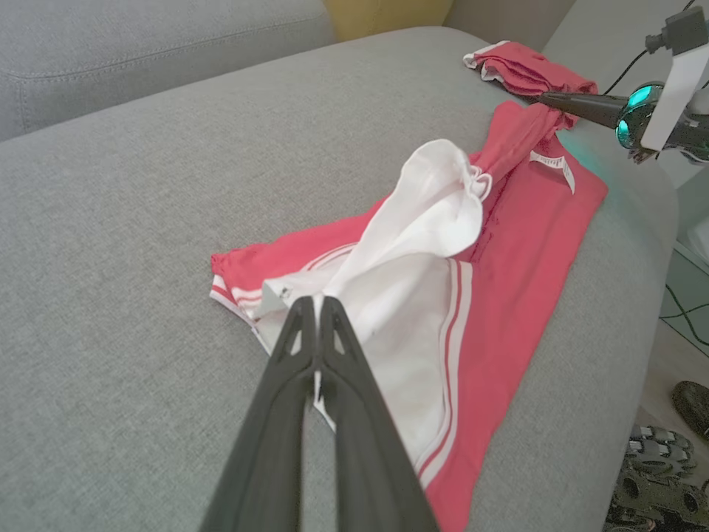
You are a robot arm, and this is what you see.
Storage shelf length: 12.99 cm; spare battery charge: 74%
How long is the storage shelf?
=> 12.99 cm
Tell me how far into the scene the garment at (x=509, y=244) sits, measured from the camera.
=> About 30.6 centimeters
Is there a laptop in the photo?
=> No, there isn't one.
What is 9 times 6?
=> It's 54
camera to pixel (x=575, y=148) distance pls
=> About 47.9 centimeters
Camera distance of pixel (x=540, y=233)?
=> About 32.4 centimeters
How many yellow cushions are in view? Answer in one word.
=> One
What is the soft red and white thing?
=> A piece of clothing
